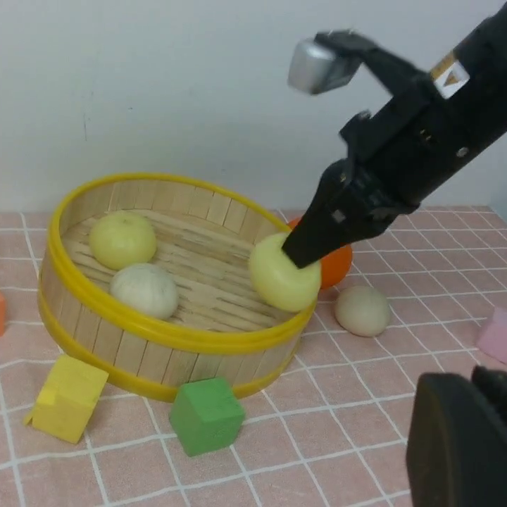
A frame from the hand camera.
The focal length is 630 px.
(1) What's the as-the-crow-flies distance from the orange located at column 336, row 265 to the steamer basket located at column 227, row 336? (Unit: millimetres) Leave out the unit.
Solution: 201
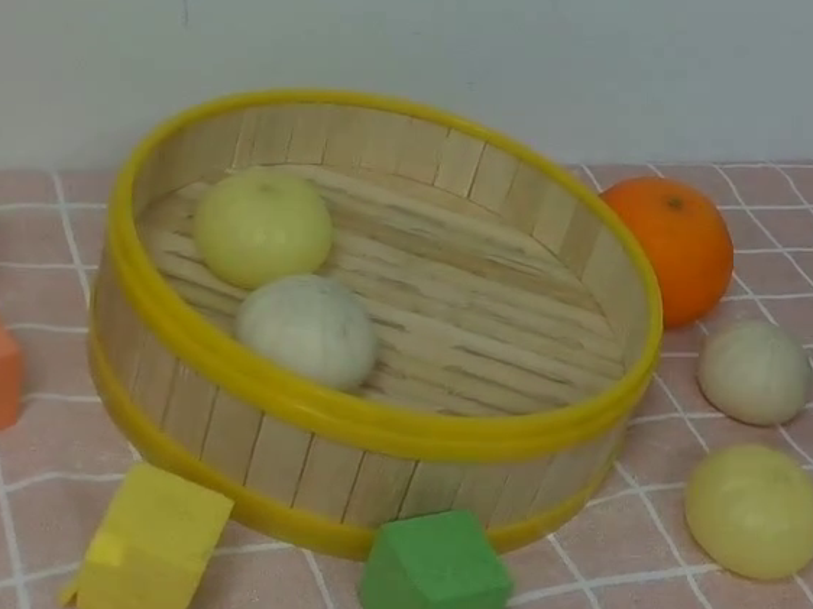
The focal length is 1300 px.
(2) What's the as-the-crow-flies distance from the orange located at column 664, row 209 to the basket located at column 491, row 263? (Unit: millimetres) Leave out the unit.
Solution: 87
